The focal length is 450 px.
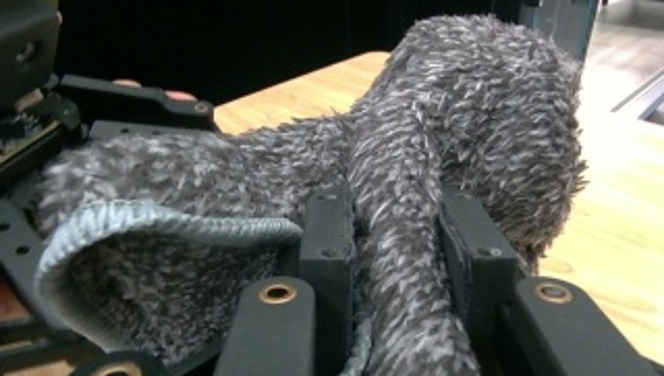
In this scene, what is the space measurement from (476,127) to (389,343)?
0.052 metres

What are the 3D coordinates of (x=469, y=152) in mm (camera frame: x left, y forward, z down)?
(-31, 100, -8)

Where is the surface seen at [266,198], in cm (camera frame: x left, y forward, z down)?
(1.4, 10.1, 0.2)

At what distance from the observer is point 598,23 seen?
2.846 m

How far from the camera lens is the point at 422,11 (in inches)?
56.30

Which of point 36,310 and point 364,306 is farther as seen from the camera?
point 36,310

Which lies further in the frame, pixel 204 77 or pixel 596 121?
pixel 204 77

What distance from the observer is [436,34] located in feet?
0.385

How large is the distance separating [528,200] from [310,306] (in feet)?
0.208

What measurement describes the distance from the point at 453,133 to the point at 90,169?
0.245 ft

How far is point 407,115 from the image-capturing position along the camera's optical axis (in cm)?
9.8

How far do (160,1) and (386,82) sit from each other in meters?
1.065

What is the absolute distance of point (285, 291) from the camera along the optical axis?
0.232 feet

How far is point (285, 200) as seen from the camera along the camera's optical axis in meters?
0.103

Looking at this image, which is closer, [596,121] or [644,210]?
[644,210]

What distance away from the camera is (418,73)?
0.359ft

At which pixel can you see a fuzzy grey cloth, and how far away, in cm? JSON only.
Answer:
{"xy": [432, 185], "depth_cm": 8.9}

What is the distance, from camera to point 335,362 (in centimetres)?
7.3
